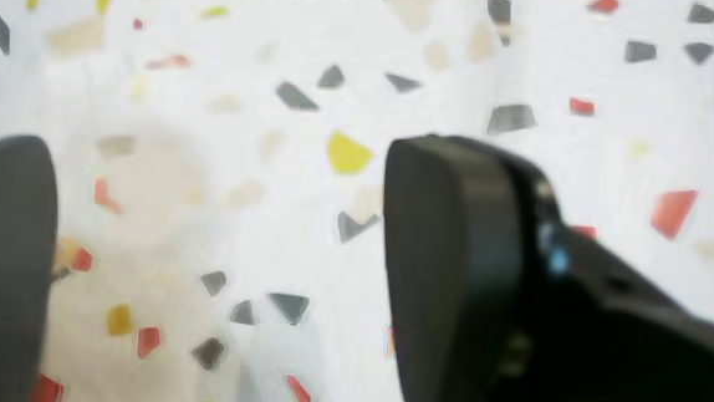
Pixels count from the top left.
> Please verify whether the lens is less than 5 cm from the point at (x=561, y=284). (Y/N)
N
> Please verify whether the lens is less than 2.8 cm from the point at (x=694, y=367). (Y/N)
N
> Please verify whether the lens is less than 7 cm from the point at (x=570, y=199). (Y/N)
N
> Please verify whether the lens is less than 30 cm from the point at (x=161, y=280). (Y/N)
Y
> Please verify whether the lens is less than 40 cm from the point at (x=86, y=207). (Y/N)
Y
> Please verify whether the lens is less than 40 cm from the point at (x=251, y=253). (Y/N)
Y
